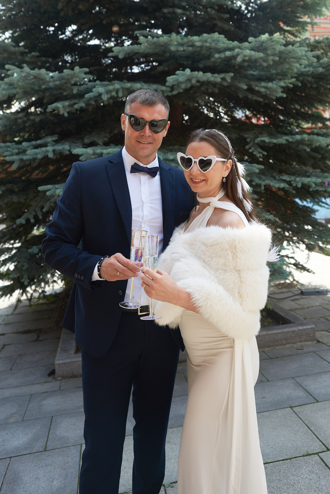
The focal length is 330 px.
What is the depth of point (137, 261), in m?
1.03
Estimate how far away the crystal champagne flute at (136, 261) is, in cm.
107.1
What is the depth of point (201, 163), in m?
1.14
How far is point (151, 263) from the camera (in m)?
0.98
